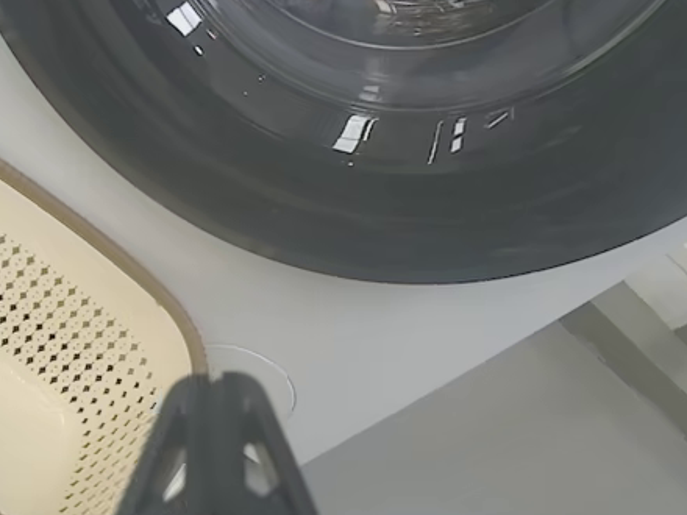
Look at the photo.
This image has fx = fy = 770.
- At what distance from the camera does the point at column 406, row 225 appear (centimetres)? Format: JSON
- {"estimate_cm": 44.4}
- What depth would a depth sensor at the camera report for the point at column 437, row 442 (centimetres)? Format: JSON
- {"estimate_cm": 94.6}
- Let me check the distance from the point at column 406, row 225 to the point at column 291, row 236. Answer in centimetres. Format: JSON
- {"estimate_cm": 6.7}
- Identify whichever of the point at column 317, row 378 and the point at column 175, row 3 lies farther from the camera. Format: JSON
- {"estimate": "point at column 317, row 378"}
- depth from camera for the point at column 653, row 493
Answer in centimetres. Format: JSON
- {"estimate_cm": 133.9}
